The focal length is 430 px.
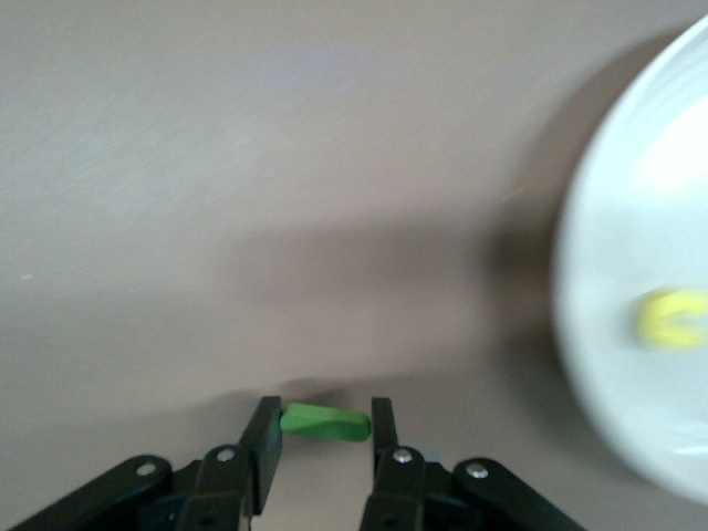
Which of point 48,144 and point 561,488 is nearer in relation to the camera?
point 48,144

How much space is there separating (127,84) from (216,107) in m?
0.033

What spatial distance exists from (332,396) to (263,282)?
56mm

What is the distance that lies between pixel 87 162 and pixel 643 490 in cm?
27.3

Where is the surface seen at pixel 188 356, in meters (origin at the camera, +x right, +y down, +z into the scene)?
(-0.068, 0.036, 0.174)

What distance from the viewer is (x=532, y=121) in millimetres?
166

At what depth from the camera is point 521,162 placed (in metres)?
0.168

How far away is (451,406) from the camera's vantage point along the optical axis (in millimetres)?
182

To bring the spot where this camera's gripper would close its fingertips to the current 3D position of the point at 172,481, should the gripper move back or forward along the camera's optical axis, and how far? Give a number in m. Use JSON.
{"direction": "back", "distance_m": 0.053}

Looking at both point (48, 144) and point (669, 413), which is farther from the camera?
point (669, 413)

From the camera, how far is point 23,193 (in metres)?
0.161

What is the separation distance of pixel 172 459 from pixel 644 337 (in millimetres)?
204

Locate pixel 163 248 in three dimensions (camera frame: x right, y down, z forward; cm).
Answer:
(-7.6, -0.7, 16.7)

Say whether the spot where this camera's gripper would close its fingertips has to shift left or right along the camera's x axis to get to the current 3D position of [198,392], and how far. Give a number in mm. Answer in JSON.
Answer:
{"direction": "left", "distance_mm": 55}

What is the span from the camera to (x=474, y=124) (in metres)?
0.165

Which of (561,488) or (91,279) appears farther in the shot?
(561,488)

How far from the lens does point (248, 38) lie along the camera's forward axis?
157mm

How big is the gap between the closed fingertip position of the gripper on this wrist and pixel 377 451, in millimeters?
45

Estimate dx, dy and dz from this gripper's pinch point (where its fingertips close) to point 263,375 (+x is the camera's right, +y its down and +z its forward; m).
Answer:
(-0.028, -0.015, 0.013)

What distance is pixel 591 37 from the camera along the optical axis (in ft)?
0.532

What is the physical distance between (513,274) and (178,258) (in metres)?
0.134

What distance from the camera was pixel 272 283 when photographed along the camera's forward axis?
0.171 meters

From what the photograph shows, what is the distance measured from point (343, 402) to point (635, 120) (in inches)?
6.21

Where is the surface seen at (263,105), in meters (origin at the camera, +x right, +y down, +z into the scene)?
(-0.035, -0.061, 0.161)

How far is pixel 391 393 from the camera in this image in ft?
0.590
